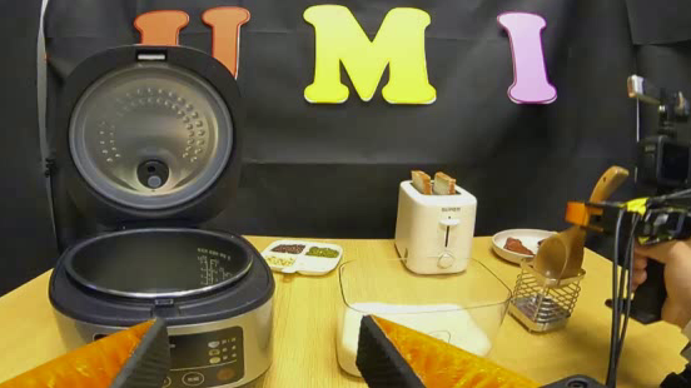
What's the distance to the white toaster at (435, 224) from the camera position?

67.3 cm

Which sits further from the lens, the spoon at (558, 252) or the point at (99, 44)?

the point at (99, 44)

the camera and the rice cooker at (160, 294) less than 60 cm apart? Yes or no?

yes

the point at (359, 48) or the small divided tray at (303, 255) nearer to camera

the small divided tray at (303, 255)

